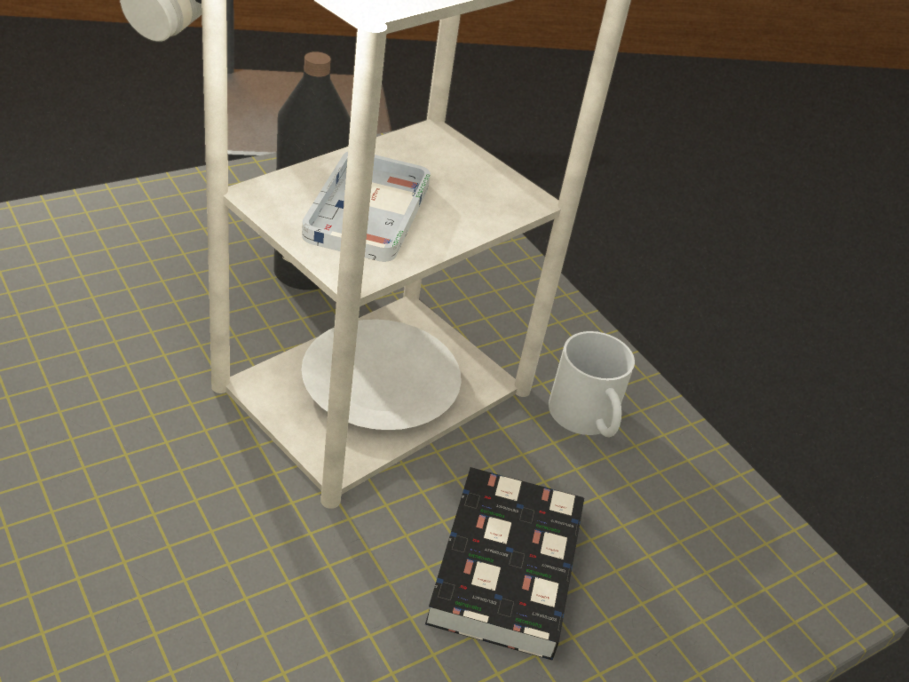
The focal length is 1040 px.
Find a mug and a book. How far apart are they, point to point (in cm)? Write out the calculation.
Mug: at (587, 393), depth ≈ 120.0 cm
Book: at (508, 564), depth ≈ 104.6 cm
Difference across the image ≈ 19.2 cm
Depth difference = 120.0 - 104.6 = 15.4 cm
Distance = √(difference across the image² + depth difference²) = √(19.2² + 15.4²) = 24.6 cm
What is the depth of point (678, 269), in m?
3.16
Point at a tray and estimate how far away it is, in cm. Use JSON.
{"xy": [386, 207], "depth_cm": 105.2}
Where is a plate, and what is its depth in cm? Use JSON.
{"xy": [388, 375], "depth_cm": 125.4}
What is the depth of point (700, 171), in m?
3.62
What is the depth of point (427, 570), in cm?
106.5
